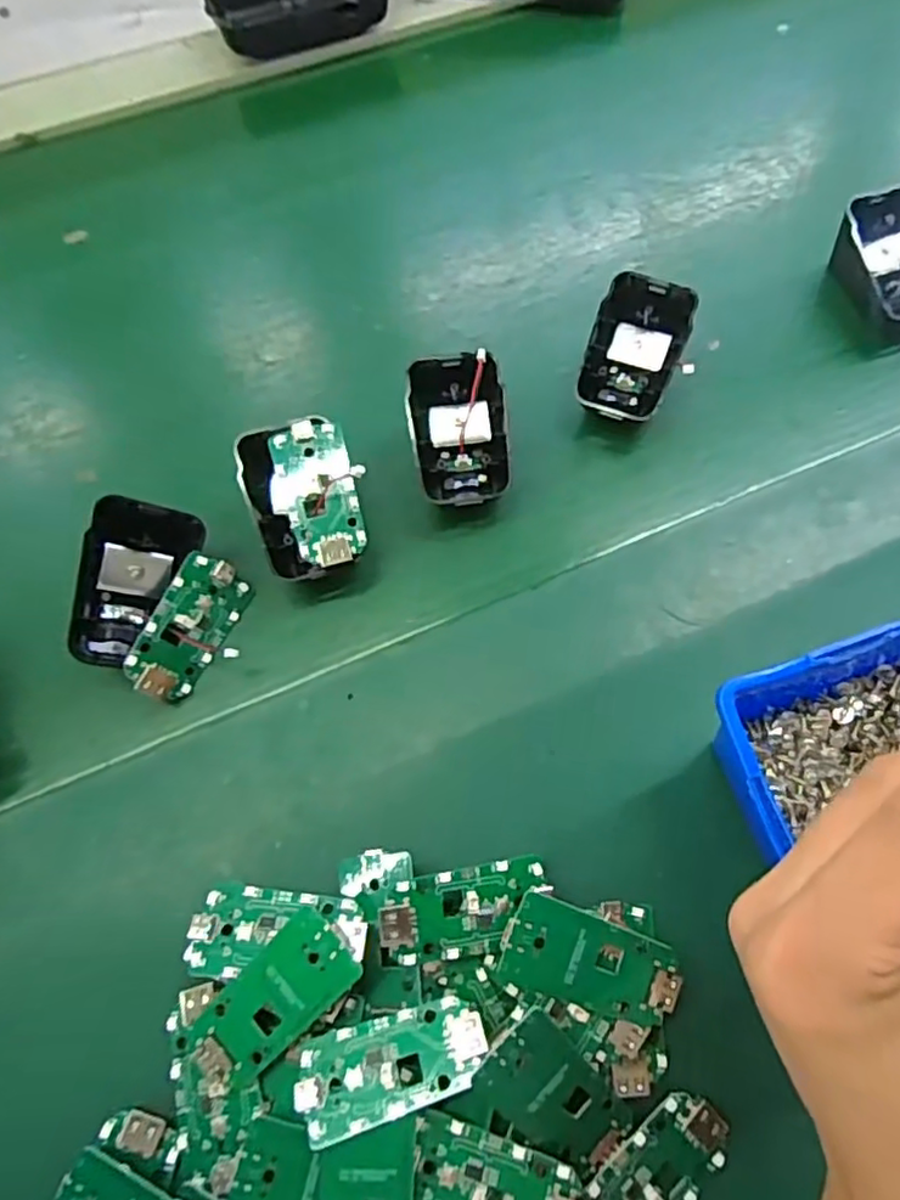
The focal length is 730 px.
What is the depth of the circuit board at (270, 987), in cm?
25.5
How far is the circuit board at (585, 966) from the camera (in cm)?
25.8
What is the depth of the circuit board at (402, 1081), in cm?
24.5
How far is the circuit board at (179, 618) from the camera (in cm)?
31.3
